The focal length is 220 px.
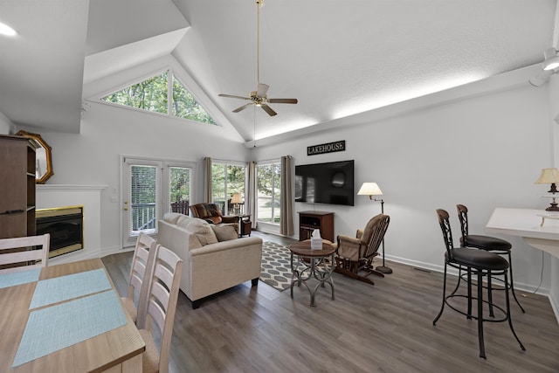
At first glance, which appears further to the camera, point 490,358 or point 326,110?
point 326,110

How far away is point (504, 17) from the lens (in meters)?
2.53

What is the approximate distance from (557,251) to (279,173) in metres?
5.41

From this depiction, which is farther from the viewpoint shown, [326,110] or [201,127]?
[201,127]

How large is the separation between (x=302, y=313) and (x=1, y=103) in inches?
183

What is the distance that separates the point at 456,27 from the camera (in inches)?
108

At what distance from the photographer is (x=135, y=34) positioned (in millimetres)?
3332

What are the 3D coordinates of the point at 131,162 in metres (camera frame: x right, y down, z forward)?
(-3.34, -0.53, 5.02)

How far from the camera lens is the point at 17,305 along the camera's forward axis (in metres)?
1.10

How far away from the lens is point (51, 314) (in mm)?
1028

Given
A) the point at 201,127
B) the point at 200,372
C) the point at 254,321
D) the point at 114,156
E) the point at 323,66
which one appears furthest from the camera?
the point at 201,127

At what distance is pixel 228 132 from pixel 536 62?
620 cm

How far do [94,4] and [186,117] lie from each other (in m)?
4.12

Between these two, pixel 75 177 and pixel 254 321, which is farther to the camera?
pixel 75 177

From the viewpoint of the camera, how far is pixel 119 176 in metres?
4.86

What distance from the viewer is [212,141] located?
6.41m

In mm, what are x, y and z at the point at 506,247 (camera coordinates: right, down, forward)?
(2416, 652, 2371)

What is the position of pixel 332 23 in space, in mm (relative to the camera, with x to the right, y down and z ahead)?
(777, -2401, 3270)

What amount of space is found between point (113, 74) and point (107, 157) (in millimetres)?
1805

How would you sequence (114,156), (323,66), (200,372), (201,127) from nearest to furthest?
(200,372) < (323,66) < (114,156) < (201,127)

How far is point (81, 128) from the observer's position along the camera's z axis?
4449mm

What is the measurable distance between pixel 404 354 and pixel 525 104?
347cm

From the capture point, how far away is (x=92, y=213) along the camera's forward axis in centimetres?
432
